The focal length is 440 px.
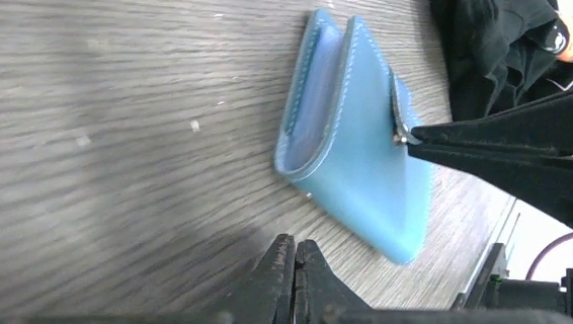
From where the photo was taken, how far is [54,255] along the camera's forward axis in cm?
9.2

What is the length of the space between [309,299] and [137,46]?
0.076 m

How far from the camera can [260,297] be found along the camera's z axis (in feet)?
0.296

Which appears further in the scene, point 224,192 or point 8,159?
point 224,192

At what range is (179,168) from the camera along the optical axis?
12.2 cm

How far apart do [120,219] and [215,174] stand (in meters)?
0.034

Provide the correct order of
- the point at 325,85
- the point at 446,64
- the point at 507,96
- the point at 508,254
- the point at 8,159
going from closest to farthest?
the point at 8,159
the point at 325,85
the point at 446,64
the point at 507,96
the point at 508,254

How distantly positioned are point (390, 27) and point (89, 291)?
0.221m

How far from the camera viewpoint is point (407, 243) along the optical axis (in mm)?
204

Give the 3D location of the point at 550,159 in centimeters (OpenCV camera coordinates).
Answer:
(8.4, -0.1, 13.6)

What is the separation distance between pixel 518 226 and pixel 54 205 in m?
0.697

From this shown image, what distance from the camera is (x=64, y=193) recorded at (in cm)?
9.5

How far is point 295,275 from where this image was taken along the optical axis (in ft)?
0.353

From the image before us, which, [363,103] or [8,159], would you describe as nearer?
[8,159]

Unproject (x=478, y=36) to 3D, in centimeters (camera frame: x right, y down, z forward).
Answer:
(12.4, -8.0, 28.3)

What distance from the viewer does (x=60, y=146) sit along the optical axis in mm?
95

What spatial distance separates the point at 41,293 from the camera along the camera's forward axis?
0.291 ft

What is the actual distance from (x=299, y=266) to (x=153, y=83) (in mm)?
61

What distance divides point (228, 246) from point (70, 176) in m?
0.053

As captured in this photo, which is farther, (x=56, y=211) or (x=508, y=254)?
(x=508, y=254)

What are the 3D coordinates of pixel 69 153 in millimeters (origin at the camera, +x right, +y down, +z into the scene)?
(-47, -2, 97)

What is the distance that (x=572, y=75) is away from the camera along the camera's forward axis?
526 mm

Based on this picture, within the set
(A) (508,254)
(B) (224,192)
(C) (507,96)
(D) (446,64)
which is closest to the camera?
(B) (224,192)
